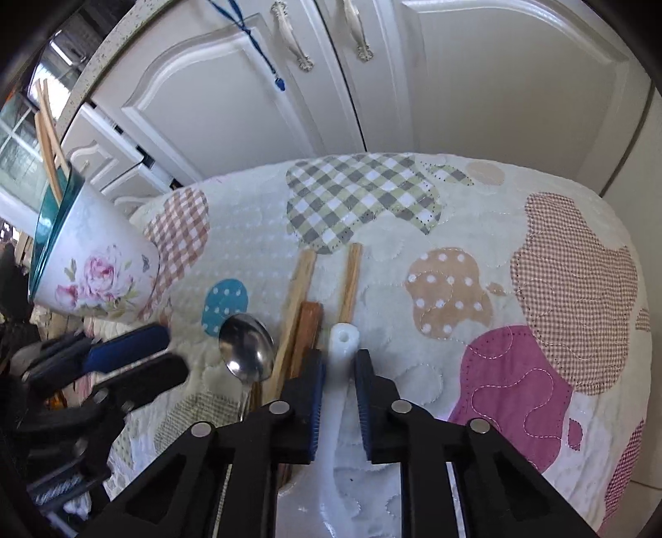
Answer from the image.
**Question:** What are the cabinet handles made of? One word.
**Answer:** Metal

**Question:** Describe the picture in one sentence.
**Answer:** A black gripper reaches over utensils lying on a patchwork-covered surface, with a floral cup to the left and white cabinets behind.

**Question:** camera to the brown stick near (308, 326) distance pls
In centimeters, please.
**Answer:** 13.5

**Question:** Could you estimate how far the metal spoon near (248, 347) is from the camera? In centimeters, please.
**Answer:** 12.8

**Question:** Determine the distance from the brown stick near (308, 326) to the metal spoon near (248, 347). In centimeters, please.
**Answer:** 3.5

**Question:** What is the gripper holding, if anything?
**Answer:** Nothing clearly gripped; utensils lie between its jaws.

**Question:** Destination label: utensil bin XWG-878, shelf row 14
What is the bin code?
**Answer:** The bin code is XWG-878.

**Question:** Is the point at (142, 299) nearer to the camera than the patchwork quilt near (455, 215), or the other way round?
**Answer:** patchwork quilt near (455, 215)

